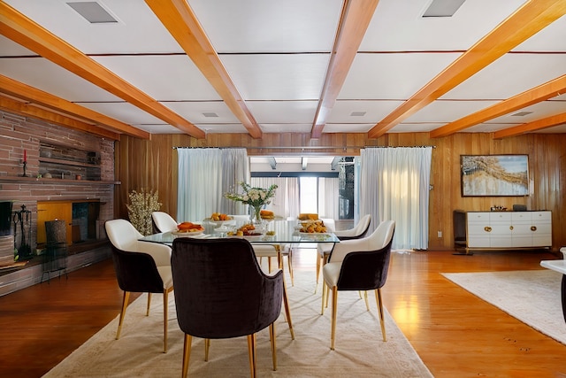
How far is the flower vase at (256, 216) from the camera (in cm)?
319.7
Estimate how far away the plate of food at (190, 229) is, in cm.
280.1
